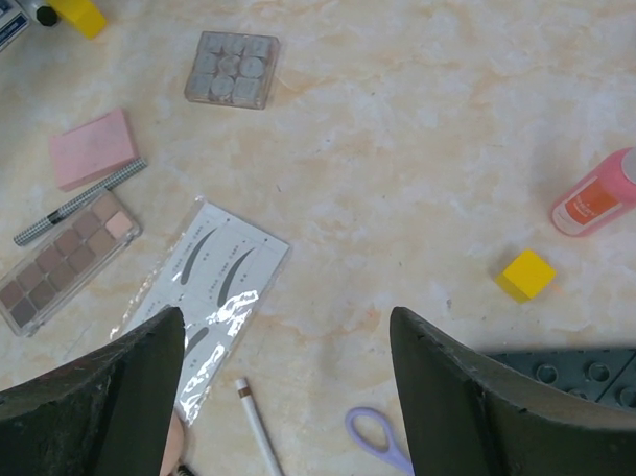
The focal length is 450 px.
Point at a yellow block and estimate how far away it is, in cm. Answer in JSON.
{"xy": [527, 276], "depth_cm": 29.6}
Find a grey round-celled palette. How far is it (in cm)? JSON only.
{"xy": [232, 70], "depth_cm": 38.4}
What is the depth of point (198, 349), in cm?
34.2
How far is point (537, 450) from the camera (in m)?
0.06
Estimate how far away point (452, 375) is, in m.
0.09
